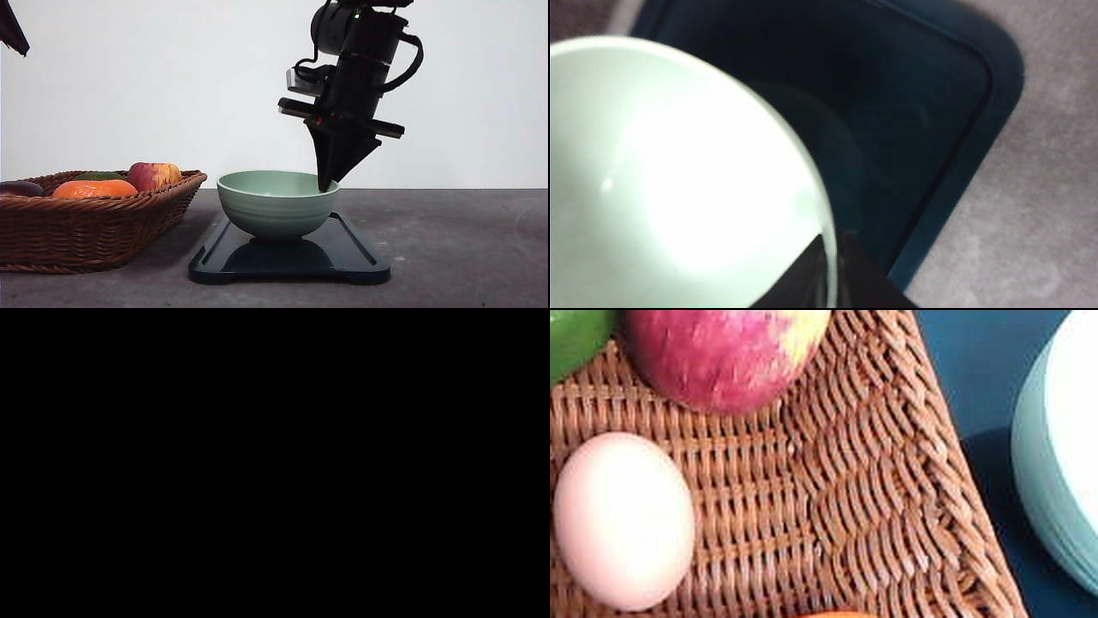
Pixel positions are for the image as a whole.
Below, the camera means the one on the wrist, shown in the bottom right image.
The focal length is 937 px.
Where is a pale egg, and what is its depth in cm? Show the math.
Position in the image: (623, 522)
Edge pixels: (623, 433), (623, 610)
Size in the image = 610 - 433 = 177 px
Actual size ≈ 5.7 cm
Depth = focal length × actual size / size in the image = 937 × 5.7 / 177 = 30.2 cm
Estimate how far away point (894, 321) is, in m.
0.332
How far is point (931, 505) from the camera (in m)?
0.309
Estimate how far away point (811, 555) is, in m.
0.339
